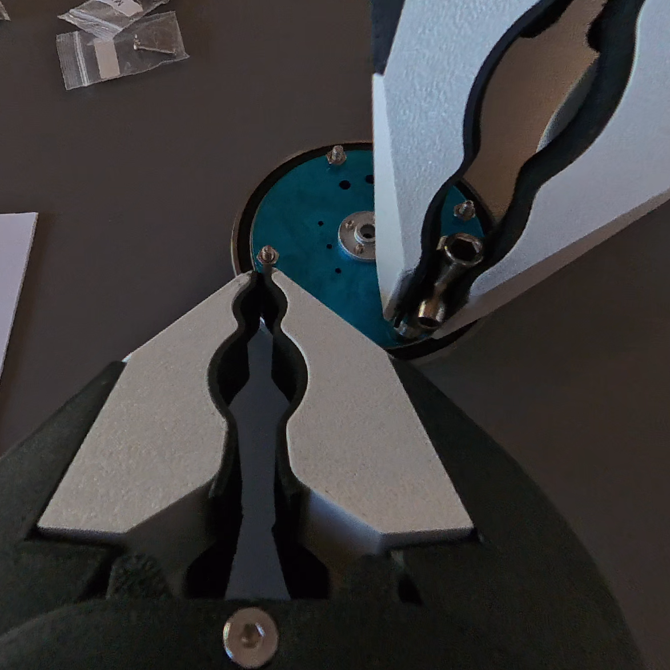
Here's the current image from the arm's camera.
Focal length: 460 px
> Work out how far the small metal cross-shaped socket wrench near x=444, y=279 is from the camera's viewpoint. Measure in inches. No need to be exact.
about 5 inches
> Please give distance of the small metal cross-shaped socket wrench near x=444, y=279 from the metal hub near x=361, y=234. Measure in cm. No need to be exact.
about 5 centimeters
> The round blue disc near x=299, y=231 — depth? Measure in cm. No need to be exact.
about 16 centimeters
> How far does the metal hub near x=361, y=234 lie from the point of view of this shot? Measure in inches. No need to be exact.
about 6 inches
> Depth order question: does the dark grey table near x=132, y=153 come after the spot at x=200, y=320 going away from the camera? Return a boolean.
true
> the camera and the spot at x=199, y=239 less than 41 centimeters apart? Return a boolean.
true
